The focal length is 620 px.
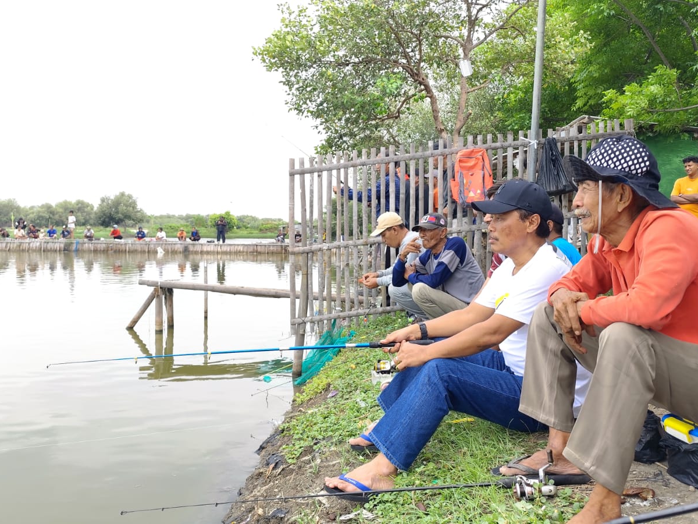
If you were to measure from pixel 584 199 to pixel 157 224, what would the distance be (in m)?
66.4

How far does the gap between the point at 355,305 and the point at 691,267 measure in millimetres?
5481

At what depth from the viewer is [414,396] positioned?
2.97 meters

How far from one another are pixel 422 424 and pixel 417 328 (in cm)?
67

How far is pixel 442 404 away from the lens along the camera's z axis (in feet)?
9.61

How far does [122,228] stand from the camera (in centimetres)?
5903

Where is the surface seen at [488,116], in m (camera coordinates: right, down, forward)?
(4.33, -4.52, 19.36)

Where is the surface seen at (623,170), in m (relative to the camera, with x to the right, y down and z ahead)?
(1.08, -0.36, 2.46)

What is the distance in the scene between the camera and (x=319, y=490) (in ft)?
11.1

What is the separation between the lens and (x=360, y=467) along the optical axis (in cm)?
304

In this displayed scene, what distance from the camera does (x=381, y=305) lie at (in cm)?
747

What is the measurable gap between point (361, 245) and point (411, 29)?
8105 mm

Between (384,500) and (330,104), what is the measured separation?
39.5ft

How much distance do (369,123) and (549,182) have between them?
28.4 feet

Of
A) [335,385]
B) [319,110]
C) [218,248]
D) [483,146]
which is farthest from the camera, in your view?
[218,248]

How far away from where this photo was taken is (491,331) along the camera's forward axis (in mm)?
2998

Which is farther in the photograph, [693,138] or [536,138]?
[693,138]

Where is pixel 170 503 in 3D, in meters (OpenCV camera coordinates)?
(-1.34, 1.81, 4.59)

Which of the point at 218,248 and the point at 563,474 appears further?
the point at 218,248

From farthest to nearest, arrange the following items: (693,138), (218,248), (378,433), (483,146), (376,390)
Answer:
1. (218,248)
2. (693,138)
3. (483,146)
4. (376,390)
5. (378,433)

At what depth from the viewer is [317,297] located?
26.5 feet

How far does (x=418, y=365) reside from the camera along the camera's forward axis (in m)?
3.15

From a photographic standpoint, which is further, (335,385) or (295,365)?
(295,365)
